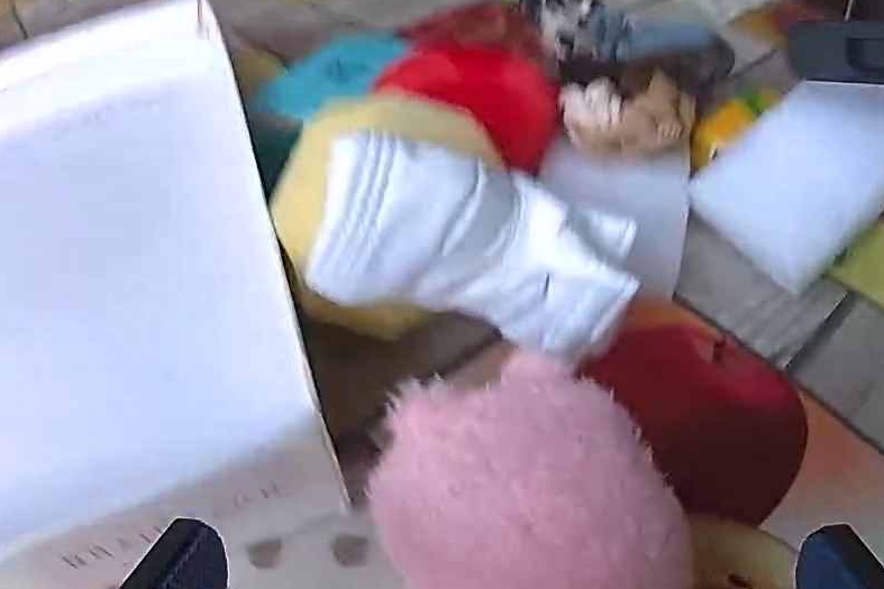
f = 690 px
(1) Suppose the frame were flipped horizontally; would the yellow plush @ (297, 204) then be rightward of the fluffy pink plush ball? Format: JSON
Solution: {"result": "yes"}
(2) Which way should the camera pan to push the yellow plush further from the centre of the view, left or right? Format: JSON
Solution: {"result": "right"}
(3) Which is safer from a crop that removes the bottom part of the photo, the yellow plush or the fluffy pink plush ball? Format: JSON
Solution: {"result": "the yellow plush"}
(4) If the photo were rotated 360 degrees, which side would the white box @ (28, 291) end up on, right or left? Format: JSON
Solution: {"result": "left"}
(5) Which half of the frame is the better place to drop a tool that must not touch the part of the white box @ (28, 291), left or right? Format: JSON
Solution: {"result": "right"}
